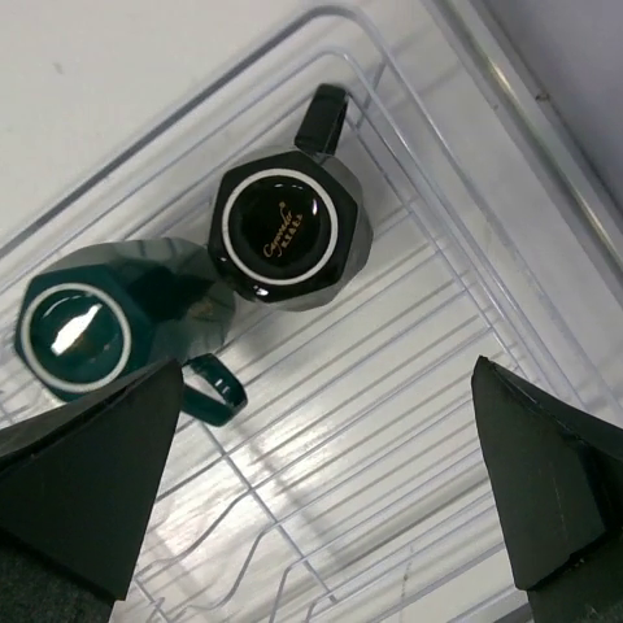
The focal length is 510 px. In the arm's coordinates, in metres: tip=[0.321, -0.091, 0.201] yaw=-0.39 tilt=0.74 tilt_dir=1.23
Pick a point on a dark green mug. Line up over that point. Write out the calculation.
Dark green mug: at (117, 308)
Spot straight below the gripper: (349, 295)
Gap right in the image ≈ -0.091 m
Gap up in the image ≈ 0.009 m, after correcting for the viewing angle (in raw pixels, the point is below the landing spot)
Image right, in the arm's axes = (cos(yaw), sin(yaw)) = (cos(-0.39), sin(-0.39)) = (0.925, -0.380)
Image up, in the arm's axes = (-sin(yaw), cos(yaw)) = (0.380, 0.925)
Move = gap right × image right + gap up × image up = -0.091 × (0.925, -0.380) + 0.009 × (0.380, 0.925) = (-0.081, 0.043) m
New position = tip + move = (0.321, -0.091) + (-0.081, 0.043) = (0.240, -0.048) m
Distance to move = √((-0.081)² + 0.043²) = 0.092 m
Lined up already (within 0.02 m)? 0.092 ≥ 0.02, so no
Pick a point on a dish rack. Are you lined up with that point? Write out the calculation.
Dish rack: at (336, 505)
Spot straight below the gripper: (349, 295)
Gap right in the image ≈ -0.009 m
Gap up in the image ≈ -0.153 m
Image right, in the arm's axes = (cos(yaw), sin(yaw)) = (cos(-0.39), sin(-0.39)) = (0.925, -0.380)
Image up, in the arm's axes = (-sin(yaw), cos(yaw)) = (0.380, 0.925)
Move = gap right × image right + gap up × image up = -0.009 × (0.925, -0.380) + (-0.153) × (0.380, 0.925) = (-0.066, -0.138) m
New position = tip + move = (0.321, -0.091) + (-0.066, -0.138) = (0.255, -0.229) m
Distance to move = √((-0.066)² + (-0.138)²) = 0.153 m
Lined up (within 0.02 m)? 0.153 ≥ 0.02, so no
